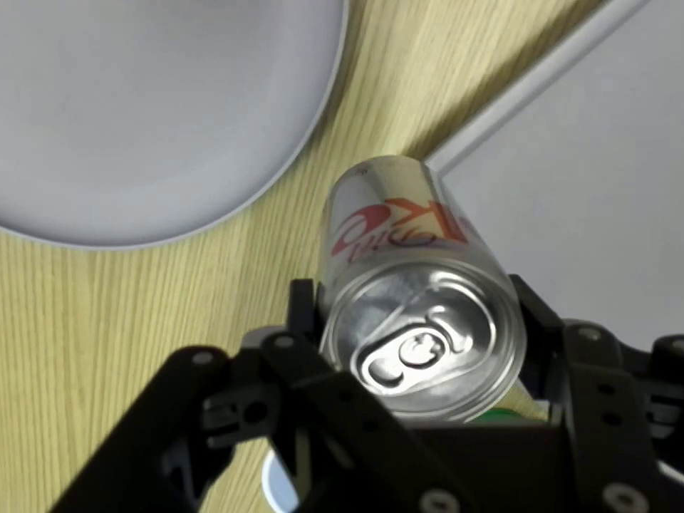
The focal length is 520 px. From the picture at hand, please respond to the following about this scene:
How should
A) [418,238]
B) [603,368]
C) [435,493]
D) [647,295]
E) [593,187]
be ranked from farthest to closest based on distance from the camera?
[647,295], [593,187], [418,238], [603,368], [435,493]

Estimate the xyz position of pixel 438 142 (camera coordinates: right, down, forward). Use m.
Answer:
(0.052, -0.062, 0.290)

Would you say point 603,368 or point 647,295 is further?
point 647,295

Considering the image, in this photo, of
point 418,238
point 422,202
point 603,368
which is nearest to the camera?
point 603,368

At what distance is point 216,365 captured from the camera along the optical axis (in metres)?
0.112

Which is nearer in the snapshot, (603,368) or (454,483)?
(454,483)

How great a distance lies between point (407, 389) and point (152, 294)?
0.759ft

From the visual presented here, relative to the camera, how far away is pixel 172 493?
8.1cm

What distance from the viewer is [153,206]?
0.952ft

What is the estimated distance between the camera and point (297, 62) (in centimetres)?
25.9

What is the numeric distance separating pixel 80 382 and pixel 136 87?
0.217m

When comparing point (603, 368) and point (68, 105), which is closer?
point (603, 368)

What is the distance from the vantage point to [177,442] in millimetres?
90

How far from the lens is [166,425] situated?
0.093 meters

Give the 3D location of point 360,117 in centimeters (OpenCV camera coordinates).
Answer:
(1.0, -7.4, 28.1)

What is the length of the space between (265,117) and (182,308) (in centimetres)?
13.9

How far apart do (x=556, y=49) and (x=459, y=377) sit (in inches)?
7.26

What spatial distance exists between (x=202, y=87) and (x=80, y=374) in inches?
8.82

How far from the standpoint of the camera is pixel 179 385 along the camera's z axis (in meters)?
0.104

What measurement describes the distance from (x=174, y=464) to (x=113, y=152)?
230 mm

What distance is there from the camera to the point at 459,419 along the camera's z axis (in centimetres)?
14.7

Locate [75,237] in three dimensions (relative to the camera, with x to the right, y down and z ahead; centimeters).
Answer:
(-15.3, -1.1, 29.1)

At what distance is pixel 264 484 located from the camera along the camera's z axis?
0.786ft
